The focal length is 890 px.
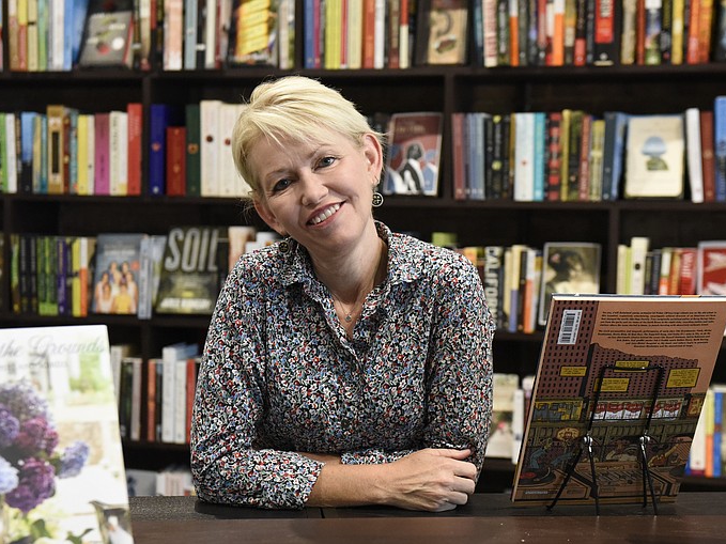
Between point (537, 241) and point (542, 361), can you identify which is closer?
point (542, 361)

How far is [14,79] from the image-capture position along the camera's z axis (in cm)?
311

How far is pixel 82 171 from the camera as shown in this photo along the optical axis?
9.92 ft

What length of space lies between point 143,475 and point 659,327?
230 cm

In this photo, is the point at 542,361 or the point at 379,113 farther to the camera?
the point at 379,113

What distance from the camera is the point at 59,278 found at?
3.06m

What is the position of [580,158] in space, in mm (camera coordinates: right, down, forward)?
(664, -347, 2694)

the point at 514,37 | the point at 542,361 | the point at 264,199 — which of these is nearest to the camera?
the point at 542,361

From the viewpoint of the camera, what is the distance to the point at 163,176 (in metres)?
2.98

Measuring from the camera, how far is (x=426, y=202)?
2779mm

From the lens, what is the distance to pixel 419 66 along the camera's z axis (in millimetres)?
2779

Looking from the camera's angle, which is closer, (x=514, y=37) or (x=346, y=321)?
(x=346, y=321)

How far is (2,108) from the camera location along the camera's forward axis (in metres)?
3.36

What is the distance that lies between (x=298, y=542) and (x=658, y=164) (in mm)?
1933

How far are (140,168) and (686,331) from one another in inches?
86.1

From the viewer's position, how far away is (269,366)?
1529mm

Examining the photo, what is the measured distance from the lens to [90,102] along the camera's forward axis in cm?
329

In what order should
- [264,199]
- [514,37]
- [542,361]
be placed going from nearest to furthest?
[542,361]
[264,199]
[514,37]

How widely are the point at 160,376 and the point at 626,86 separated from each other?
1827 millimetres

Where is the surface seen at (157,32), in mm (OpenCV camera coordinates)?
(-679, -793, 2951)

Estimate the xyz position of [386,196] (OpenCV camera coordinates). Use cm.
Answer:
(8, -24, 284)

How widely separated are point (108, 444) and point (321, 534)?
339 mm

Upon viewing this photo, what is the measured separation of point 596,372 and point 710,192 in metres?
1.65
